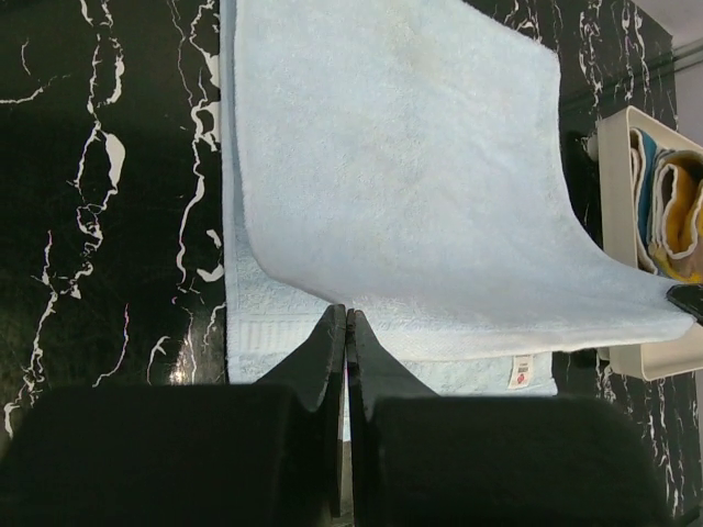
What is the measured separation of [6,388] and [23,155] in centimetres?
10.6

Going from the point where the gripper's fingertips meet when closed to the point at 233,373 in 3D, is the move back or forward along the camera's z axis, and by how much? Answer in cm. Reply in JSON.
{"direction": "forward", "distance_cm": 9.4}

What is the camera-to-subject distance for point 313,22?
28.9 cm

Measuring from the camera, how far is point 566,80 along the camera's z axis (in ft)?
1.556

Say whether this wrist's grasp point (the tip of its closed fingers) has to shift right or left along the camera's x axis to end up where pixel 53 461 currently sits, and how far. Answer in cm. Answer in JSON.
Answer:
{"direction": "left", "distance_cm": 2.0}

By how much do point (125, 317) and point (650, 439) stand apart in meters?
0.613

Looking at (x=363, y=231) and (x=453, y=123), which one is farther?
(x=453, y=123)

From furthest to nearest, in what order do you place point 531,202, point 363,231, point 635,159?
point 635,159 > point 531,202 > point 363,231

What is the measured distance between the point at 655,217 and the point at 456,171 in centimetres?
24.7

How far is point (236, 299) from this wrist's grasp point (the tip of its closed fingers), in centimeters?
11.8

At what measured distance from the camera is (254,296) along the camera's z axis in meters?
0.253

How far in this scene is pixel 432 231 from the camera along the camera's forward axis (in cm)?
33.2

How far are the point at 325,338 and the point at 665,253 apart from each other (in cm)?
45.2

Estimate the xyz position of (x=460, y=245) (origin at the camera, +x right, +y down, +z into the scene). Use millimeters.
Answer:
(86, -18, 344)

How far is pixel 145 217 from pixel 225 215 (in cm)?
4.3

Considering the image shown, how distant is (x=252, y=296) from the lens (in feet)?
0.828

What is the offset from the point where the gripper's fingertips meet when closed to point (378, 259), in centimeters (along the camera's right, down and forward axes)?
(1.9, -2.5, 14.9)

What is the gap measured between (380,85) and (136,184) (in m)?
0.189

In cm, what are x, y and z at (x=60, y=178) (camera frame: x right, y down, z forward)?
(-14.1, -4.3, 20.4)

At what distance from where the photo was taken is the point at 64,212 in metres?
0.204

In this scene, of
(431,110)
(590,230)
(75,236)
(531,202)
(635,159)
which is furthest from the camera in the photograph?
(590,230)

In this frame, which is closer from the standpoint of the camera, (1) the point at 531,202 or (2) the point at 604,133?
(1) the point at 531,202

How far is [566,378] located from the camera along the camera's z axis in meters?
0.435

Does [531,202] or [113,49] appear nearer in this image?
[113,49]

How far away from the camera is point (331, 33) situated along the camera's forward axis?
0.973 feet

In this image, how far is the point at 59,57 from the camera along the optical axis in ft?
0.680

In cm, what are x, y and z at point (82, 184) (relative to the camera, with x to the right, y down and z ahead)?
(-13.3, -4.1, 20.9)
